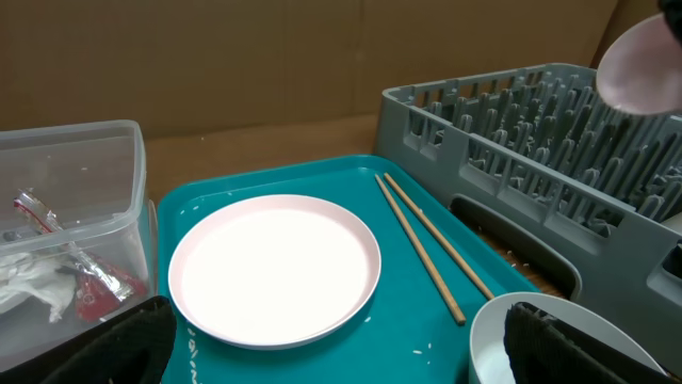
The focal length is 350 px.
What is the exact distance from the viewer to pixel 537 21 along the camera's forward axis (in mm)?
722

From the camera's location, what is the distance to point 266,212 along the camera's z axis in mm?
377

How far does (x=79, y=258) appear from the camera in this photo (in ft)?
0.711

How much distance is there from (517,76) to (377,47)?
0.870ft

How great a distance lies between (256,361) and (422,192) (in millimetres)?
270

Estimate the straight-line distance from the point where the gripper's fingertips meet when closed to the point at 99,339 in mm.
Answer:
55

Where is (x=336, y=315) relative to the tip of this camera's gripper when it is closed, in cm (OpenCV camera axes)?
(-0.4, 6.6, 18.7)

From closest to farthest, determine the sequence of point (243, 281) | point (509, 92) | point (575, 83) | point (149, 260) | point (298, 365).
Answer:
point (298, 365) < point (149, 260) < point (243, 281) < point (509, 92) < point (575, 83)

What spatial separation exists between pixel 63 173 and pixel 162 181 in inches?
4.62

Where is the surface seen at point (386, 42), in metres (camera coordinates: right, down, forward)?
(0.079, -0.271, 0.619)

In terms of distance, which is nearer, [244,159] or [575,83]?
[244,159]

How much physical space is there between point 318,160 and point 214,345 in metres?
0.273

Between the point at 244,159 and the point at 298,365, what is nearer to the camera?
the point at 298,365

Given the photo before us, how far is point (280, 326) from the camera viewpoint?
0.270m

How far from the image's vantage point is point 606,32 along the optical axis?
0.823m

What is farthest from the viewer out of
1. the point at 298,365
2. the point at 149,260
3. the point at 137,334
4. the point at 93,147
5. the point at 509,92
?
the point at 509,92

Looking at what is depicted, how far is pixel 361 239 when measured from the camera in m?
0.347

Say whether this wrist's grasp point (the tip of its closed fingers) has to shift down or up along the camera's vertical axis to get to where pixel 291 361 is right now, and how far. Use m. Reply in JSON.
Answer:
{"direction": "down", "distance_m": 0.089}

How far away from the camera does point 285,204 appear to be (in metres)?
0.384

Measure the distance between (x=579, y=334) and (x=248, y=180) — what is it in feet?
1.317

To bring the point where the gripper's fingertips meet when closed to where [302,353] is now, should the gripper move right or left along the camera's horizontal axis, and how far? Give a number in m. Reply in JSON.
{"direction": "left", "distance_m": 0.029}

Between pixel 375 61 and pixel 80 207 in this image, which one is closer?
pixel 80 207

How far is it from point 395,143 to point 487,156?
139 mm

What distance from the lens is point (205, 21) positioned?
49.8 cm

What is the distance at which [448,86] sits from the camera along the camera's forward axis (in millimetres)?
550

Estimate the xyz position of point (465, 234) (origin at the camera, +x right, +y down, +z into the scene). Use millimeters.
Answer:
(131, 44, 369)

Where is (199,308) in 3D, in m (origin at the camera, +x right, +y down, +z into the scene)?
(-0.113, 0.091, 0.272)
